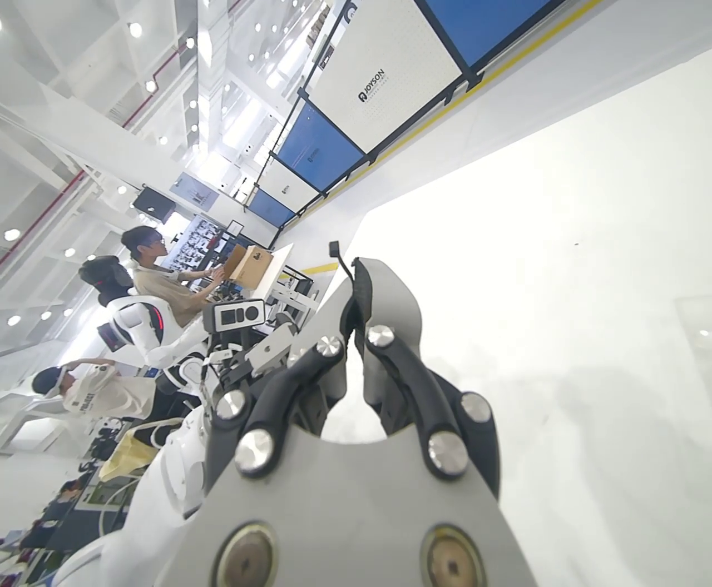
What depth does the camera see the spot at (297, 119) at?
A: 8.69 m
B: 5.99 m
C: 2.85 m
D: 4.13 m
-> C
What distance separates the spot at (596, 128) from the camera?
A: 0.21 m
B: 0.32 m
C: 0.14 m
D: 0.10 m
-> B
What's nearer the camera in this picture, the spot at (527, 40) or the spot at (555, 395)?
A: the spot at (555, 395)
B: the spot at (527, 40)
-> A
